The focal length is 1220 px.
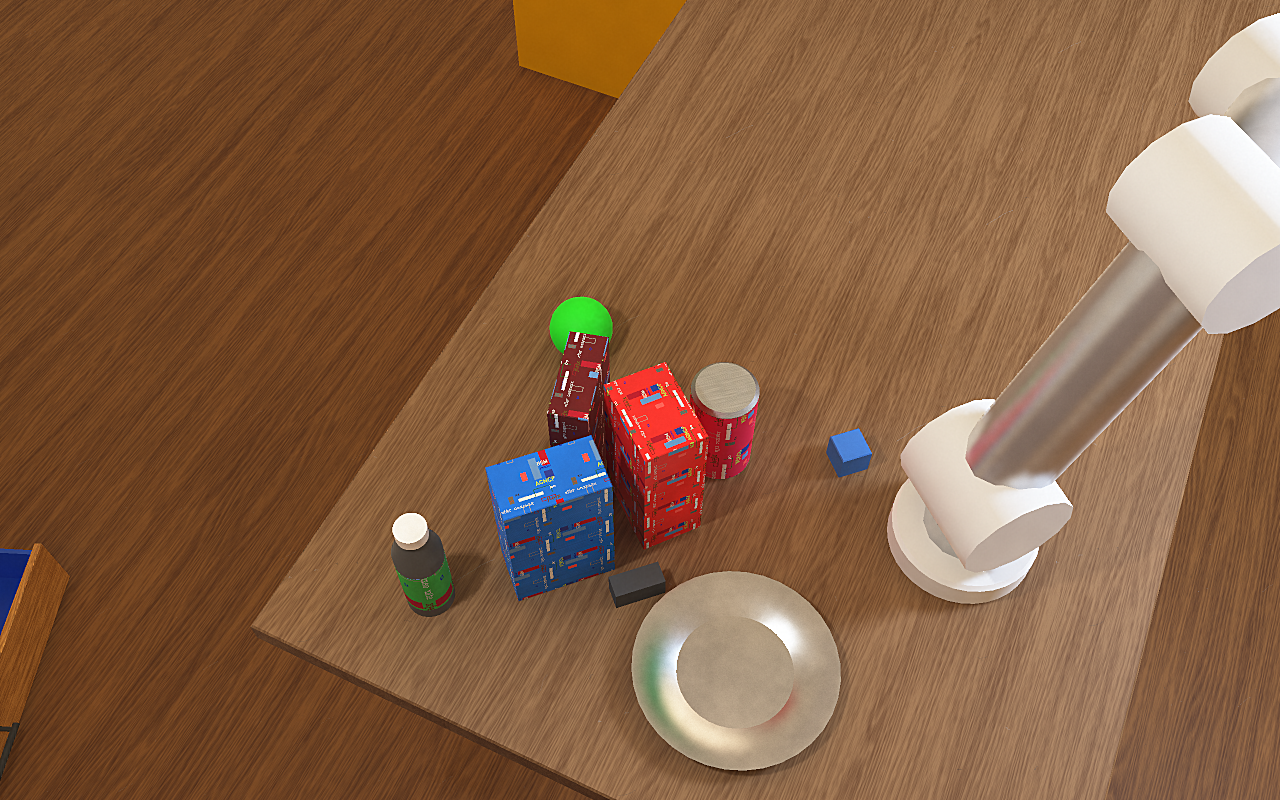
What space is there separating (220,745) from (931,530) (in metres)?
1.360

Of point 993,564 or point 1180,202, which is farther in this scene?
point 993,564

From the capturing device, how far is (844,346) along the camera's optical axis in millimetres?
1347

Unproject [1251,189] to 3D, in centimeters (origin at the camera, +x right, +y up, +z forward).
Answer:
(42.3, 14.6, 84.5)

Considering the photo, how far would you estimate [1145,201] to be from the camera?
0.887m

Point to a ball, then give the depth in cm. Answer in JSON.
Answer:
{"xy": [579, 320], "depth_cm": 128.3}

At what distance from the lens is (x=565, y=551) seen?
1.125 m

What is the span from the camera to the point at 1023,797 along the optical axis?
107.2cm

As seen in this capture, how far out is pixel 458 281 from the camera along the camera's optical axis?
100.91 inches

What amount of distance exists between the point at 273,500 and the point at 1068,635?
1.554 metres

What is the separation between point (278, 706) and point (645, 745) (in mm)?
1149

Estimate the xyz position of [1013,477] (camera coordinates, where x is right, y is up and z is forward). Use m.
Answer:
(0.323, -0.067, 1.056)

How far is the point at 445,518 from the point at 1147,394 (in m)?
0.756

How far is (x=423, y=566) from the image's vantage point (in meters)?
1.084

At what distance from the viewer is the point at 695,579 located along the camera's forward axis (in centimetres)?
117.1

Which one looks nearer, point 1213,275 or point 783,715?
point 1213,275

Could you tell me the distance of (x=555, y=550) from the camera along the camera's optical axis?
3.662ft

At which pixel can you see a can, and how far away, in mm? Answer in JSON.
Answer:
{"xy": [726, 415], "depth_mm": 1151}

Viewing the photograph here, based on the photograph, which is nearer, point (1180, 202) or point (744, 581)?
point (1180, 202)
